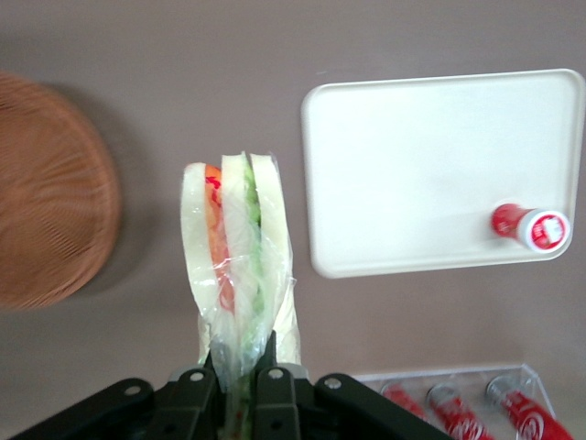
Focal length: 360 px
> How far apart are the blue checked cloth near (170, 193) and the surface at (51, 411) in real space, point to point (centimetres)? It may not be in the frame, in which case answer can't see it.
can't see it
> How far does the sandwich near (236, 261) sit from the surface at (568, 29) (centimetres)? It may not be in the frame, in which case answer can't see it.
57 cm or so.
